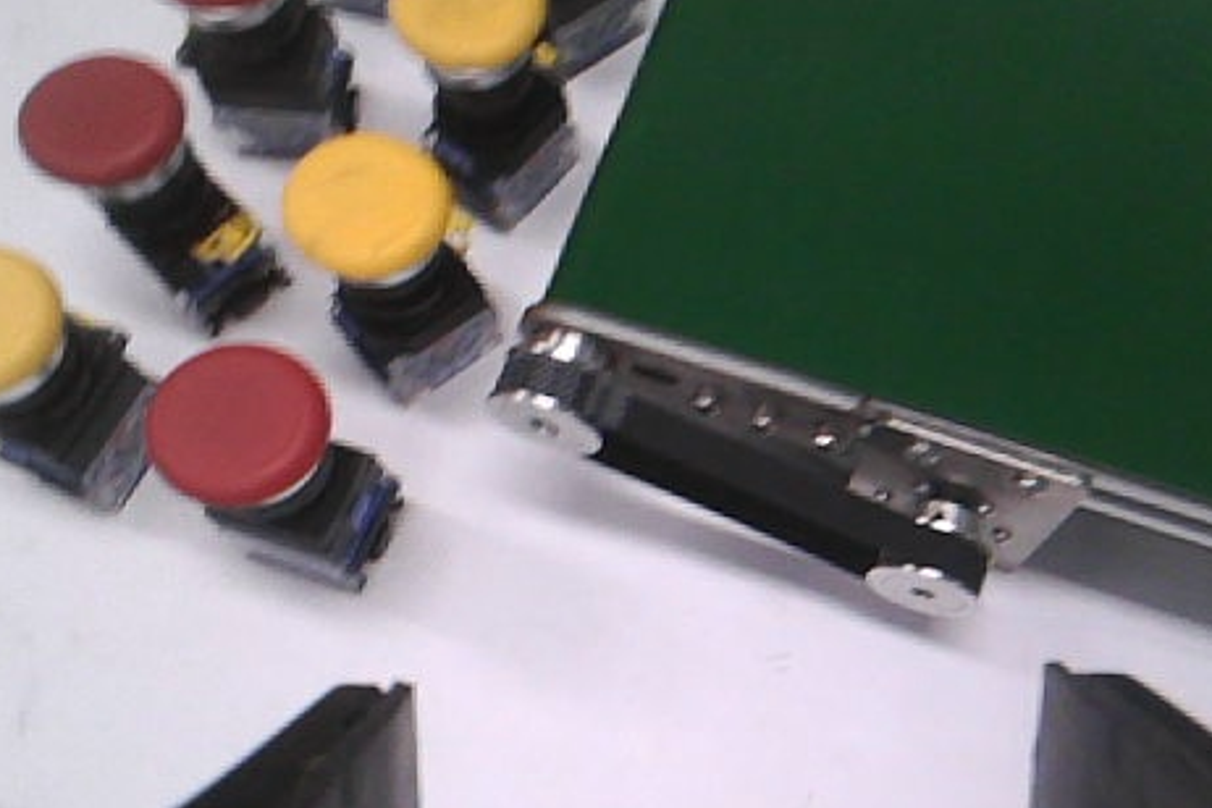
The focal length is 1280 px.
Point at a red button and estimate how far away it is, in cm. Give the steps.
Location: (242, 418)
Opposite edges: (148, 426), (329, 426)
Span in the image = 329 − 148 = 181 px
Actual span ≈ 3.7 cm
Depth = focal length × actual span ÷ span in the image = 1280 × 3.7 ÷ 181 = 26.2 cm
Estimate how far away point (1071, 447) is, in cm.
28.1
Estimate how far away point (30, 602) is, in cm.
33.2
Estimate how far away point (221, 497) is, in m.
0.269
